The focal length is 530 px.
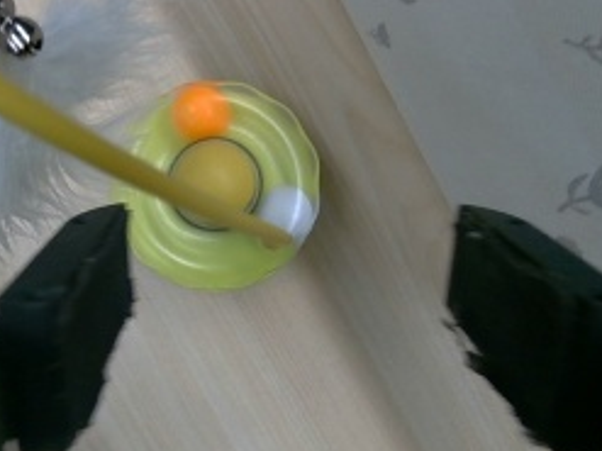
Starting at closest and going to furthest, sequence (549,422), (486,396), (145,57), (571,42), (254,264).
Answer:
(549,422) → (571,42) → (254,264) → (145,57) → (486,396)

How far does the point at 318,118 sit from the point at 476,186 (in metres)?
0.083

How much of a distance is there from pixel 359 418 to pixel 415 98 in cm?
15.6

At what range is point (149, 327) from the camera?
254mm

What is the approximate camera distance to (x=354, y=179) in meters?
0.271

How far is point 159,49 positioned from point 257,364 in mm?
164

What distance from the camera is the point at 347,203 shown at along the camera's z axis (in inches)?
10.64

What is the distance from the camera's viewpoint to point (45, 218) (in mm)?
249

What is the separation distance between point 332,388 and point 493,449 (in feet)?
0.286

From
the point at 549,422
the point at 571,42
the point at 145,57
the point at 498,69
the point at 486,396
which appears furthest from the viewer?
the point at 486,396

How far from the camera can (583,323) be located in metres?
0.073

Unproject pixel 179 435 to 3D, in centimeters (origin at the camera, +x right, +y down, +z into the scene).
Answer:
(-6.0, 10.2, 25.5)

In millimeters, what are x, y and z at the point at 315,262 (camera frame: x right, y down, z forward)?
(6, 18, 267)

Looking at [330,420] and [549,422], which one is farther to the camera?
[330,420]

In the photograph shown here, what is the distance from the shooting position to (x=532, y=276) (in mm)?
80

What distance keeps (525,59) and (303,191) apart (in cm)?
8.5

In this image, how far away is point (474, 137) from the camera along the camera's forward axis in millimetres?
218

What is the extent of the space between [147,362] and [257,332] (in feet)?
0.181

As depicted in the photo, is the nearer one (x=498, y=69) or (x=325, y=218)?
(x=498, y=69)

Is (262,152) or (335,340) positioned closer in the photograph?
(262,152)

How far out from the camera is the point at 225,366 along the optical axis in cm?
25.9

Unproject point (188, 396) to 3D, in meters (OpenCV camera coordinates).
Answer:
(-0.055, 0.083, 0.256)

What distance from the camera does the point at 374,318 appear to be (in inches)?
10.68
